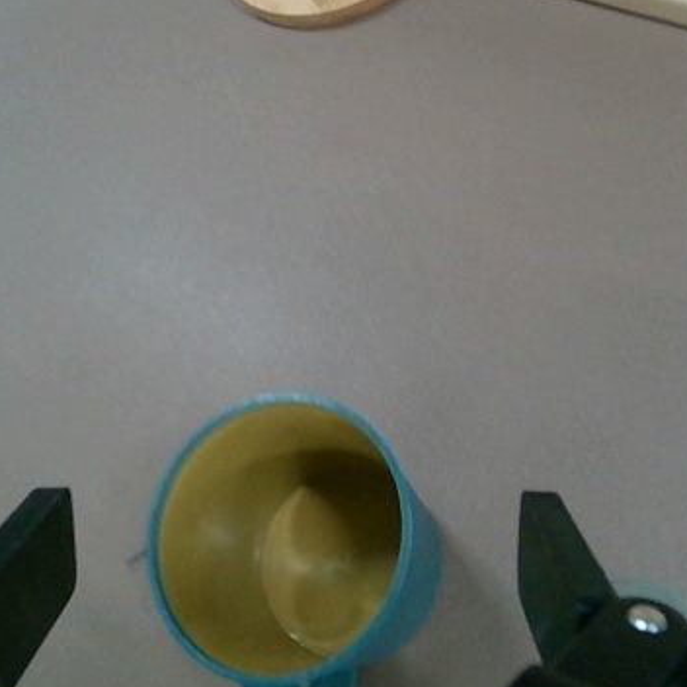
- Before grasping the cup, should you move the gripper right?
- Nope
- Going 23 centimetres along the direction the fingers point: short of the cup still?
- Nope
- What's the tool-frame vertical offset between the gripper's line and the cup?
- 7.5 centimetres down
